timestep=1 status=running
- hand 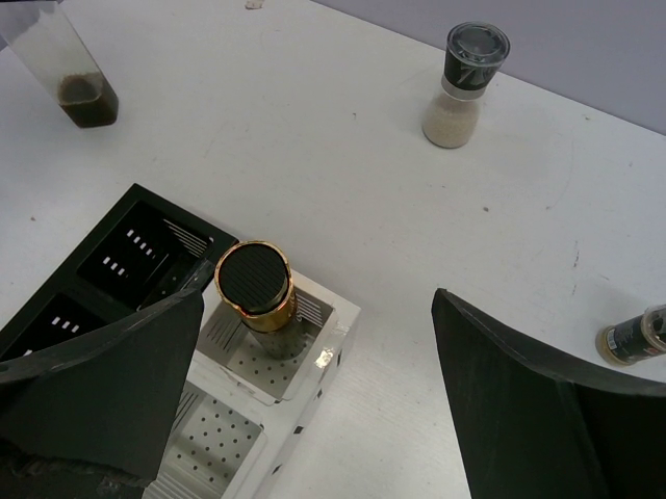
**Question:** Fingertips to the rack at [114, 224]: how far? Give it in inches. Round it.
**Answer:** That's about 10 in.

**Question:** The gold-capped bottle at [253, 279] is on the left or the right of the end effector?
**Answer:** Left, judging by the image.

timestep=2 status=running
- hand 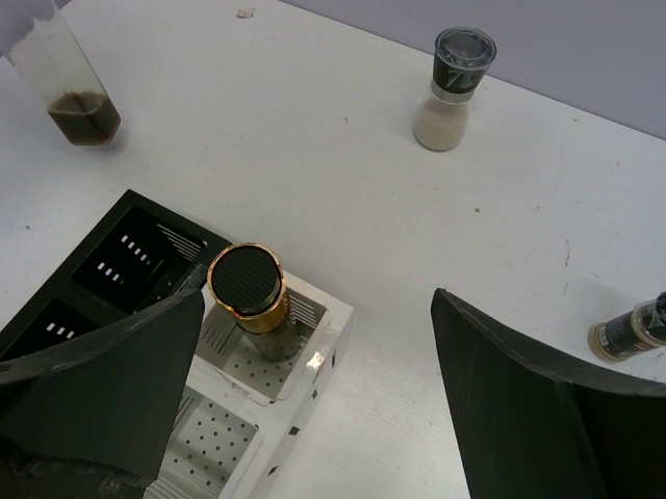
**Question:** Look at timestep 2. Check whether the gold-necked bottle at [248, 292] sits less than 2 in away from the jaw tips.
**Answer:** No.

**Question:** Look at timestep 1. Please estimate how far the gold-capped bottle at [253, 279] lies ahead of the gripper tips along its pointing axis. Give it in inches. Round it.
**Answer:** 2 in from the fingertips.

